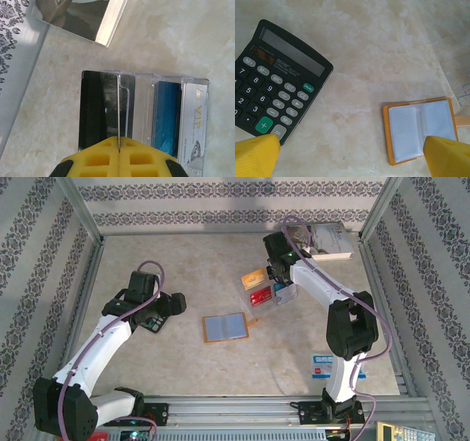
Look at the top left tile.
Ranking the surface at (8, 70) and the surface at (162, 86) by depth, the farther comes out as the surface at (8, 70).
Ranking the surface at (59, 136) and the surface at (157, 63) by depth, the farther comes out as the surface at (59, 136).
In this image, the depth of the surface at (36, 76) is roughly 335 mm.
